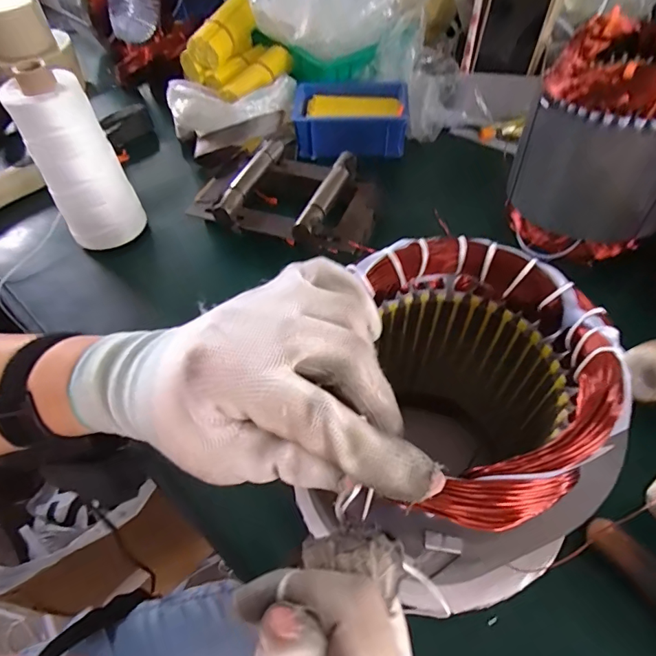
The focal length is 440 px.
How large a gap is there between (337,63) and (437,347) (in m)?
0.52

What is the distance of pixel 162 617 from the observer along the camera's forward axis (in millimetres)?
430

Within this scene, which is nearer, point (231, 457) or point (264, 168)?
point (231, 457)

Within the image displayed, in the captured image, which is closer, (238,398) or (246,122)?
(238,398)

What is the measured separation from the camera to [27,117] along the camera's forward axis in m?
0.39

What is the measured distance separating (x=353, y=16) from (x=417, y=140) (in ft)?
0.54

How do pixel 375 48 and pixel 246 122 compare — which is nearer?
pixel 246 122

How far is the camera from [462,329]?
0.26 m

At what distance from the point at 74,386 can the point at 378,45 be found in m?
0.61

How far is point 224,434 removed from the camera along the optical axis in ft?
0.58

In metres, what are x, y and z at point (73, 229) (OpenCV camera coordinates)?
(-0.285, -0.108, 0.492)

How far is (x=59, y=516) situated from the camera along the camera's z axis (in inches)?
26.43

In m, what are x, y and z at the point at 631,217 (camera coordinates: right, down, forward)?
(0.283, -0.100, 0.426)

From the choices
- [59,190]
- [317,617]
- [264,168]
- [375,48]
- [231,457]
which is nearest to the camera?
[317,617]

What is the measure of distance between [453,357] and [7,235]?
21.92 inches

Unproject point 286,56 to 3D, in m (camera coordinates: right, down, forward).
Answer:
(-0.061, -0.385, 0.659)

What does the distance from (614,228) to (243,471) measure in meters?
0.44

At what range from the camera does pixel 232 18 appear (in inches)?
25.11

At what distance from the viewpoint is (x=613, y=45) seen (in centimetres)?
43.7

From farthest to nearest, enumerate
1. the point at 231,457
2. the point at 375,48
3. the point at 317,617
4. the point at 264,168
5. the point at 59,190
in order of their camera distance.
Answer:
the point at 375,48, the point at 264,168, the point at 59,190, the point at 231,457, the point at 317,617

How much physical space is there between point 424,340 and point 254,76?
53.2 cm

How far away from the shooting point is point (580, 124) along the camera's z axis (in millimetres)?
396

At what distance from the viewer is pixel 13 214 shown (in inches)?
21.86
